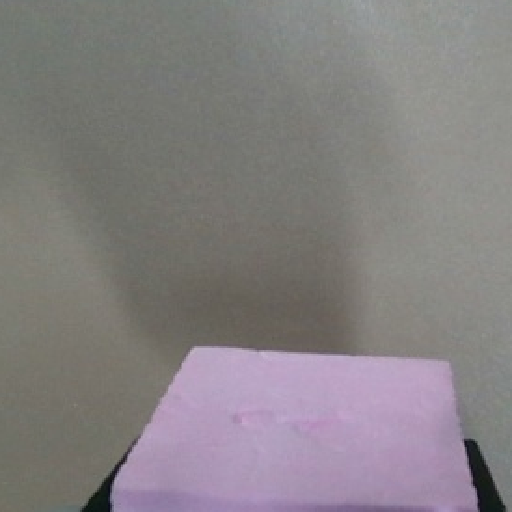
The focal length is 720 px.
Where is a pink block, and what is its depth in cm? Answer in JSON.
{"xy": [295, 511], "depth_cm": 11.5}
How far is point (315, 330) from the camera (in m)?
0.244
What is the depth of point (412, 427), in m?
0.140
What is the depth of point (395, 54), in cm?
22.9
